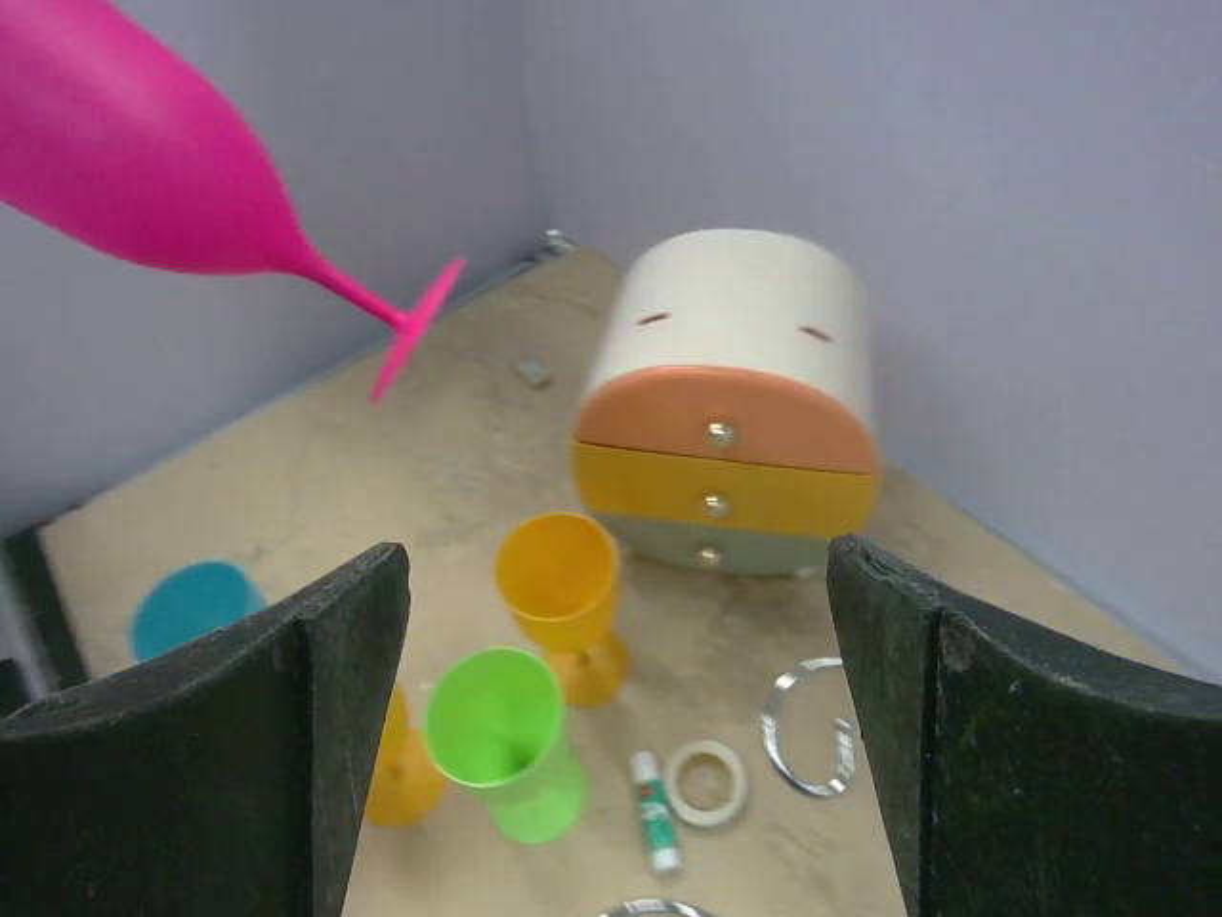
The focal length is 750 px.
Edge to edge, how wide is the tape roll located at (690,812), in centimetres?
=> Around 6.1 centimetres
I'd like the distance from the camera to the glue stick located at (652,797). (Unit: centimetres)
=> Around 54.7 centimetres
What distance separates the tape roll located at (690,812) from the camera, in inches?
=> Around 21.4 inches
